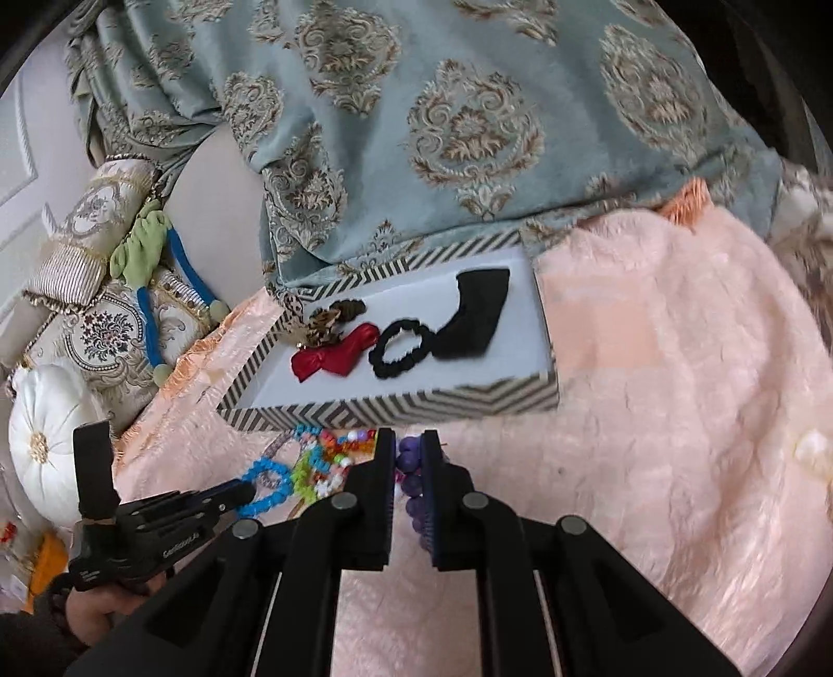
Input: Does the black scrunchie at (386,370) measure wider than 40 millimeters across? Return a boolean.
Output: True
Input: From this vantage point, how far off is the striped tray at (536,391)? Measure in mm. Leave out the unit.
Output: 181
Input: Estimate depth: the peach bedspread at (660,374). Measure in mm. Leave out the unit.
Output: 162
